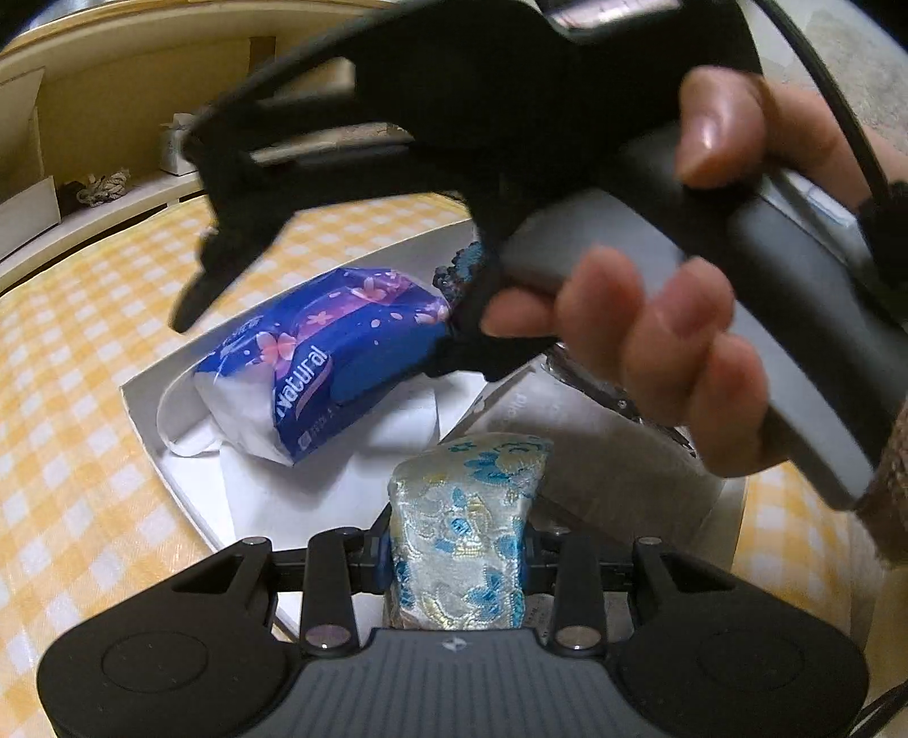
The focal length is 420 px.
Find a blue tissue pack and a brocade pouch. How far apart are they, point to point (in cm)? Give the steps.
Blue tissue pack: at (330, 352), depth ≈ 17.6 cm
Brocade pouch: at (466, 534), depth ≈ 11.0 cm
Difference across the image ≈ 8.1 cm
Depth difference = 17.6 − 11.0 = 6.6 cm
Distance = √(difference across the image² + depth difference²) = √(8.1² + 6.6²) = 10.4 cm
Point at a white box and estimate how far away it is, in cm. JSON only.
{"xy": [171, 409], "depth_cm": 19.8}
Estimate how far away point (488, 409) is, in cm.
21.9
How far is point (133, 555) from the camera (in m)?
0.16
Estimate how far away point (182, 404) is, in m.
0.20
